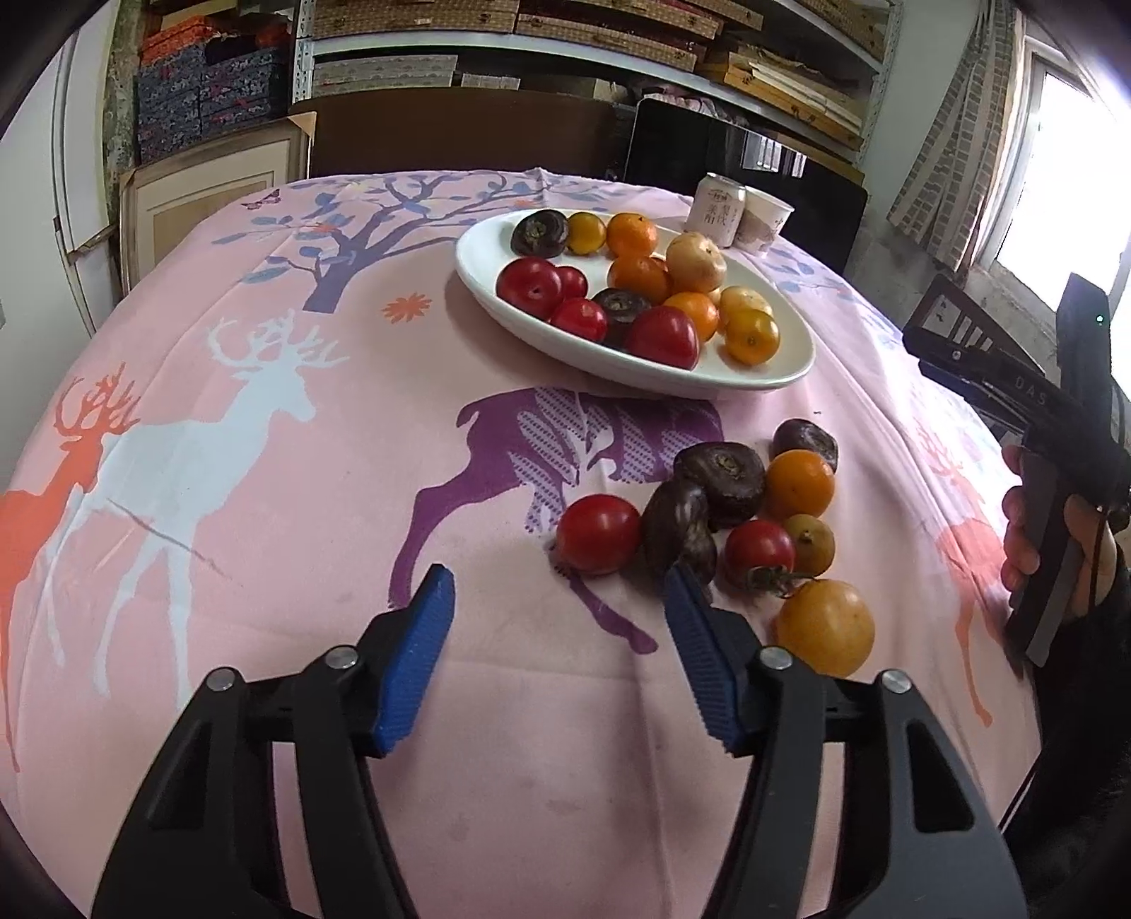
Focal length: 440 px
### Moving the dark brown fruit @ x=795, y=435 away from the photo's centre by pushing: which side is the pusher on, left or right?
left

### If a depth image from this camera shows near things brighter, would the red tomato @ x=599, y=528 appear darker than the dark brown fruit @ x=795, y=435?
no

### Which direction word would guide someone correctly about where the dark brown fruit @ x=795, y=435 is relative to the red tomato @ x=599, y=528, left or right?
right

### Suppose a sound pulse were emitted from the camera. Which would it hit later, the dark brown fruit @ x=795, y=435 or the red tomato @ x=599, y=528?
the dark brown fruit

